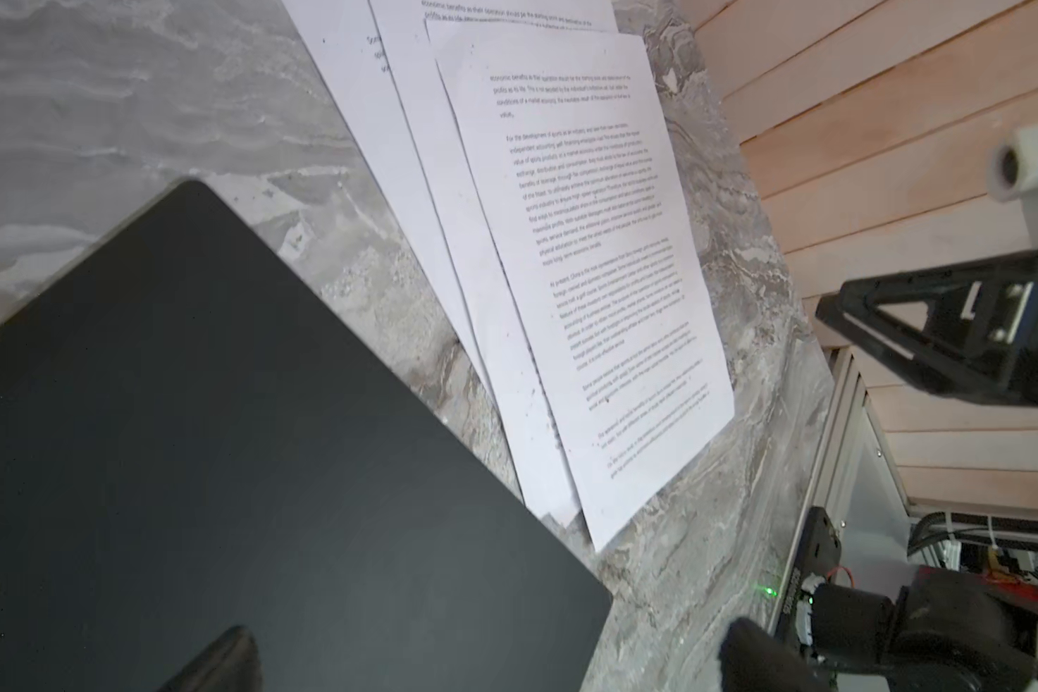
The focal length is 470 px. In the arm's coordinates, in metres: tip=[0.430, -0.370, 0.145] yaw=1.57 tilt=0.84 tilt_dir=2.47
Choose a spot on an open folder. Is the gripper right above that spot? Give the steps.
Open folder: pixel (155, 455)
Spot straight below the gripper: (307, 554)
Offset right in the picture ≈ -0.055 m
Offset up in the picture ≈ 0.038 m
Picture right, in the arm's axes = (cos(yaw), sin(yaw)) = (cos(1.57), sin(1.57)) = (0.001, 1.000)
Picture up, in the arm's axes = (-sin(yaw), cos(yaw)) = (-1.000, 0.001)
Move = offset right × picture right + offset up × picture up = -0.055 × (0.001, 1.000) + 0.038 × (-1.000, 0.001) = (-0.038, -0.055) m
Goal = tip + move = (0.430, -0.370) + (-0.038, -0.055) = (0.392, -0.425) m
Length of the move = √((-0.038)² + (-0.055)²) = 0.067 m
Lined up (within 0.02 m)? 0.067 ≥ 0.02, so no
